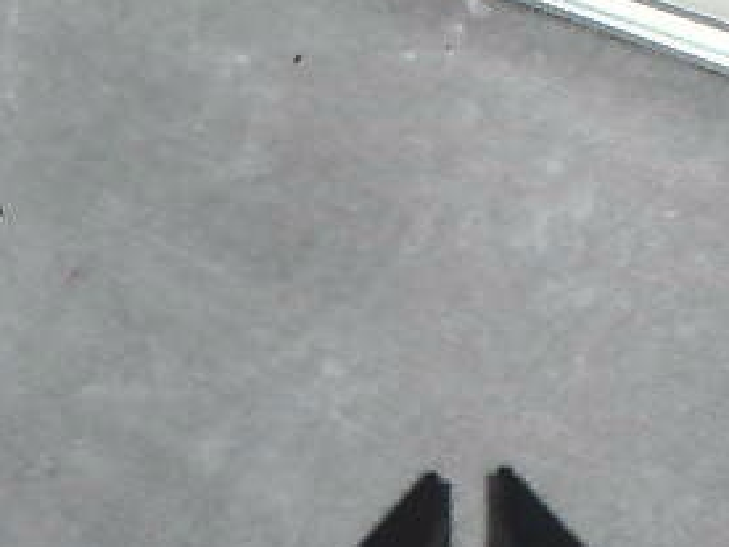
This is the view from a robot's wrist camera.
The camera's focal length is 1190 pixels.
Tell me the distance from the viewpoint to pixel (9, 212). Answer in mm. 448 mm
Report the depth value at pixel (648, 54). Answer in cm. 40.2 cm
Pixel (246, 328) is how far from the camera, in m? 0.402 m
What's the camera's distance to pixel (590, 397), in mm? 360 mm
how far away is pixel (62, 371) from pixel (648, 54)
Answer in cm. 22.8 cm
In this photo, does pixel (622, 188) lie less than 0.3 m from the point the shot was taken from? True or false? False
